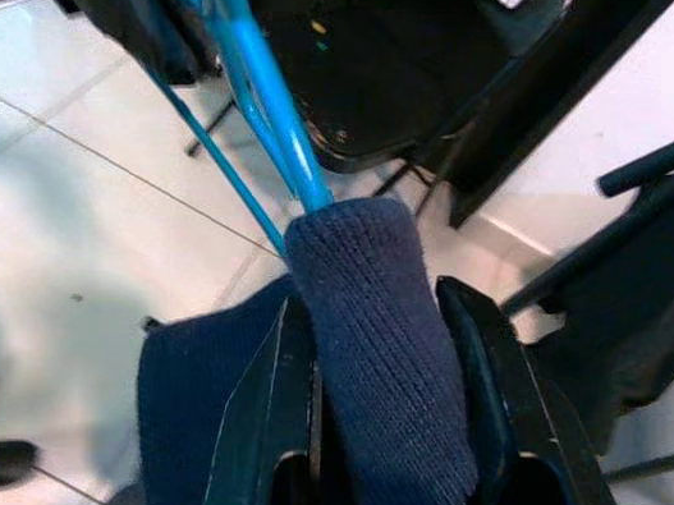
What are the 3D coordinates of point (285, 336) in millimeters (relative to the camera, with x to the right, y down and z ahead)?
(-8, 13, 82)

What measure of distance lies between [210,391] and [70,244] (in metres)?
0.87

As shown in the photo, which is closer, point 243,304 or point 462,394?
point 462,394

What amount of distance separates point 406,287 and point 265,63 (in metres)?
0.04

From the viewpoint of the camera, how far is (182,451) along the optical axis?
0.12 m

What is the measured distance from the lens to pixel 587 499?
62 mm

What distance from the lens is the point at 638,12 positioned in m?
0.86

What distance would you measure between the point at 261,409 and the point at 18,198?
98.7 cm

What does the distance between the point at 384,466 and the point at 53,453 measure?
80.6 cm

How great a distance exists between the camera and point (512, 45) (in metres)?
0.85

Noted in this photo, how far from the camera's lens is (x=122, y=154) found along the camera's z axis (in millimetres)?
1002

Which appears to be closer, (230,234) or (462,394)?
(462,394)

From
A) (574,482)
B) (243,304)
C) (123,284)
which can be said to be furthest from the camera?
(123,284)

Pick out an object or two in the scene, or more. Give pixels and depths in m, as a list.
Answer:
- navy fabric [377,315]: 0.071 m

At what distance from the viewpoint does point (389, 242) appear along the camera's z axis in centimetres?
7.4

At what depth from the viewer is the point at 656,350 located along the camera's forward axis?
0.844ft

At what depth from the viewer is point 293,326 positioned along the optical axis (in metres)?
0.08

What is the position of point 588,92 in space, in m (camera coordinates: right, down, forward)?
(0.502, -0.319, 0.997)
